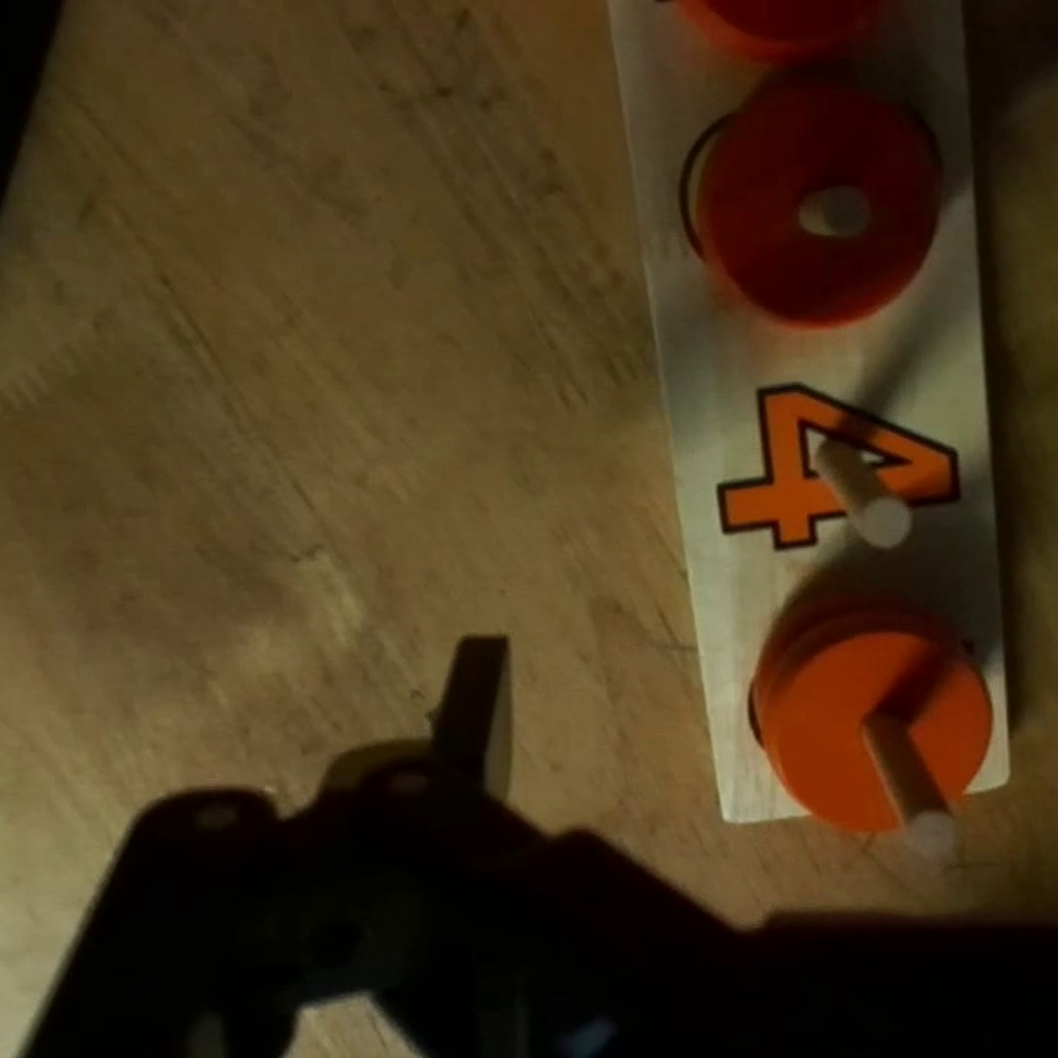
**I'm about to grab the orange disc located at column 813, row 141. How wide is it in centimeters?**
Looks like 3.6cm.

